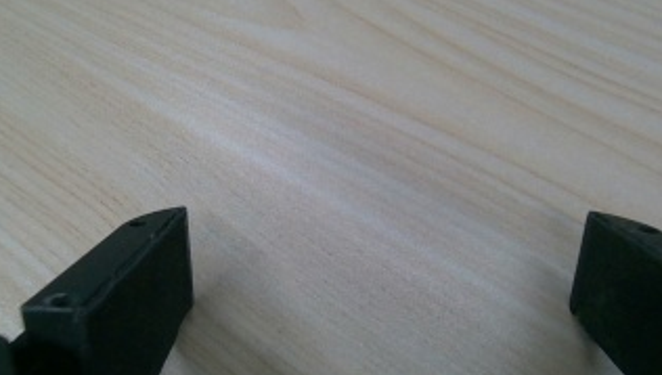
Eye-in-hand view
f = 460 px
Looking through the camera, pixel column 602, row 143 is about 12.1 centimeters away.
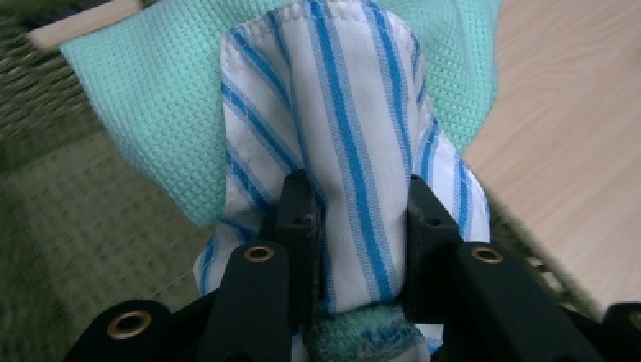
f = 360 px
Looking through the camera, pixel column 54, row 128 is about 31.5 centimeters away.
